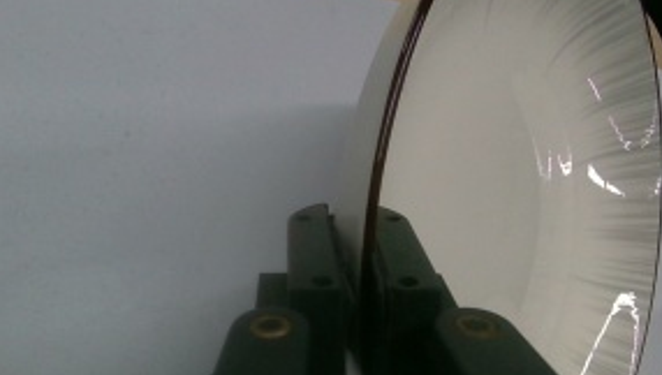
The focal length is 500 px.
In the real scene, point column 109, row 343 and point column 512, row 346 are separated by 3.4 inches, point to point.
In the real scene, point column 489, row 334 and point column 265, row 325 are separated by 1.3 inches, point to point.
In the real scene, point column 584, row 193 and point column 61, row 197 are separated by 7.5 inches, point to point.
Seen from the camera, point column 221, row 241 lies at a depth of 5.3 inches.
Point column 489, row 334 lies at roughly 2.8 inches from the camera.
